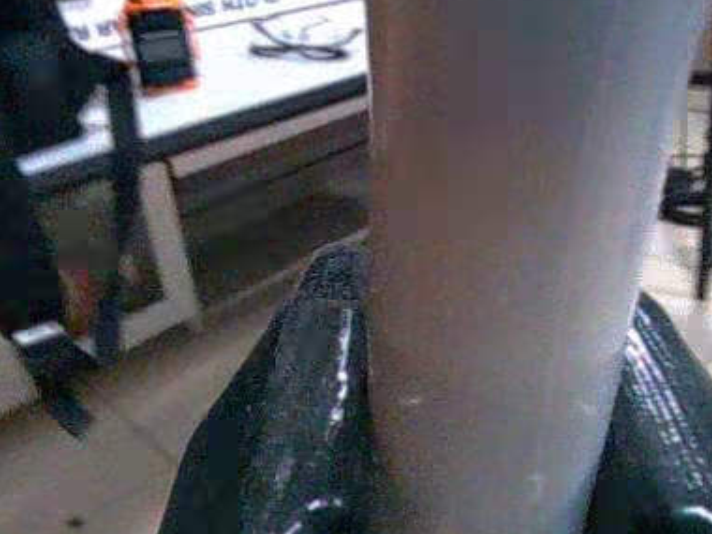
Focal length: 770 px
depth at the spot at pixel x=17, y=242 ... 17.2 in
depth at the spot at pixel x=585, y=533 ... 2.6 in
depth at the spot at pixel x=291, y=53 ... 30.4 in
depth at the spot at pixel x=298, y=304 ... 2.9 in
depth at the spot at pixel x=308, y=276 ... 3.1 in
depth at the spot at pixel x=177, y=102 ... 25.4 in
